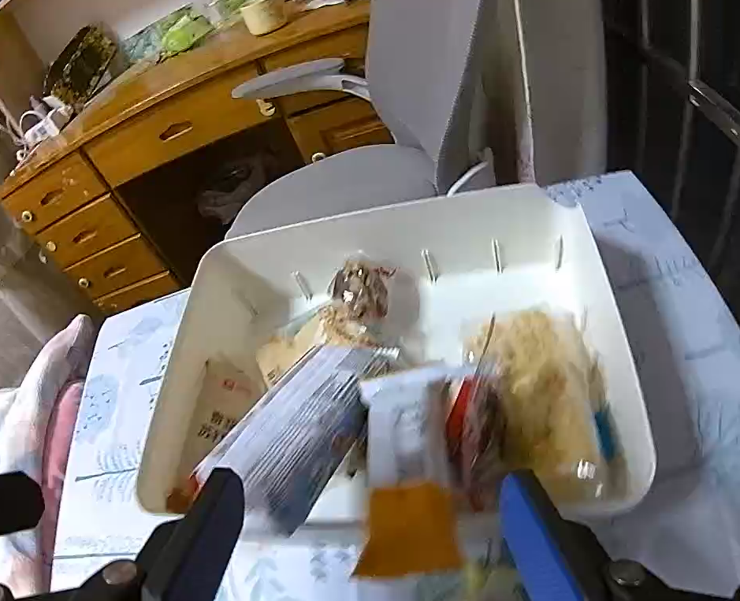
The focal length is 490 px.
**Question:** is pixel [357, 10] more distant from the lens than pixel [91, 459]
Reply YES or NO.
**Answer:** YES

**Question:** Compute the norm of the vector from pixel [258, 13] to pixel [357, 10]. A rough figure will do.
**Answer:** 23 cm

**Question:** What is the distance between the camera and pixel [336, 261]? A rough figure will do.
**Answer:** 44 cm

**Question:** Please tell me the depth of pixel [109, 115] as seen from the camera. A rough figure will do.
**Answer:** 104 cm

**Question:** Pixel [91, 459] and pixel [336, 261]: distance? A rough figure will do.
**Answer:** 33 cm

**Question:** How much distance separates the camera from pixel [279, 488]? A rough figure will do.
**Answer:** 22 cm

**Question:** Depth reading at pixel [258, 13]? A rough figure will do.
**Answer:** 96 cm

